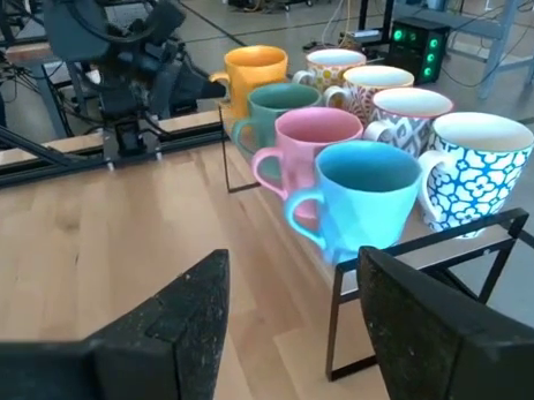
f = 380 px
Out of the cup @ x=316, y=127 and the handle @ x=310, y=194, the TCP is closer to the handle.
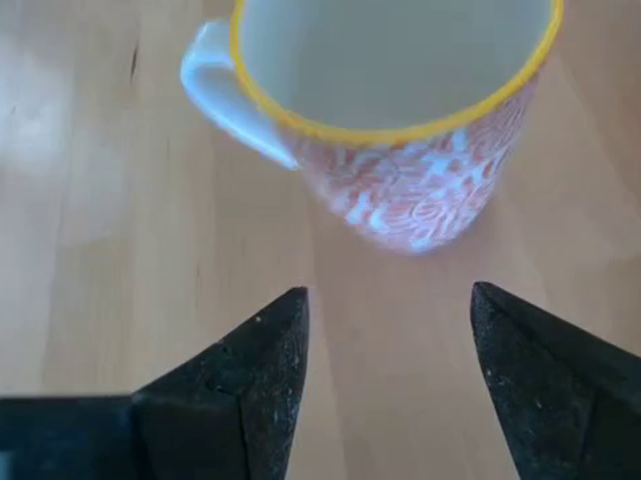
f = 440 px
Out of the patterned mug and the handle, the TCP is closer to the patterned mug.
